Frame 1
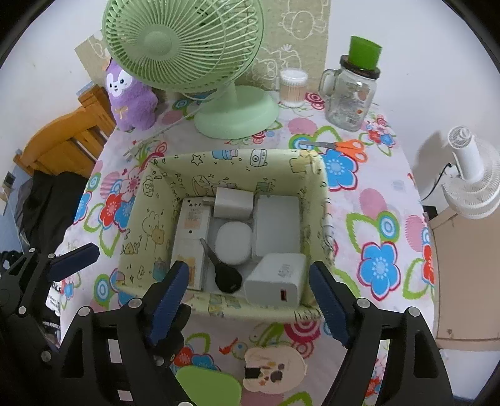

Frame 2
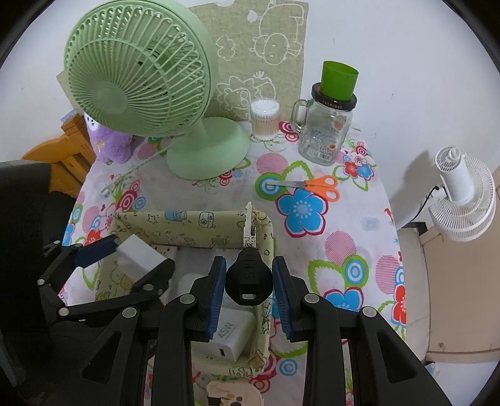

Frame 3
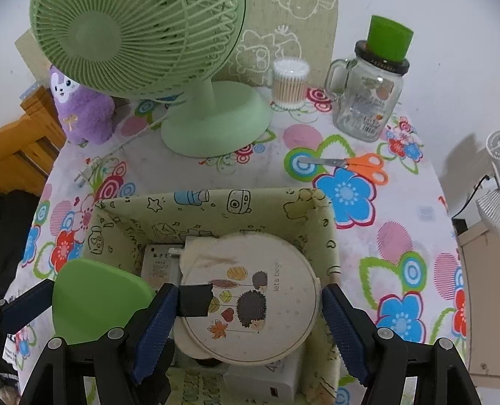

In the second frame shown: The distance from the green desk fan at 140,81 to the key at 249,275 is 19 centimeters.
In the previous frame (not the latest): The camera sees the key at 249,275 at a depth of 12 centimeters.
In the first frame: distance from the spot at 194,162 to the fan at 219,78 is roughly 13 centimeters
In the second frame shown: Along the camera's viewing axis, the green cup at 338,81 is 20 centimeters out.
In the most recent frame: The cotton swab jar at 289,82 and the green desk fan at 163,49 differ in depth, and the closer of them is the green desk fan.
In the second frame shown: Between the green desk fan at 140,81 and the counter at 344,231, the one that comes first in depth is the green desk fan.
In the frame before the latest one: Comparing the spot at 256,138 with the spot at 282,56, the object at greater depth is the spot at 256,138.
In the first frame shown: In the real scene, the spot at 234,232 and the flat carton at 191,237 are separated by 6 centimeters, point to point.
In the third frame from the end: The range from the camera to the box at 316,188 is 18 centimeters.
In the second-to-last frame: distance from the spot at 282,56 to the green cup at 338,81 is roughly 16 centimeters
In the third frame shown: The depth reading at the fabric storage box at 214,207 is 17 centimeters.
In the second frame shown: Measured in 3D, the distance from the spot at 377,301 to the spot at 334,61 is 44 centimeters.
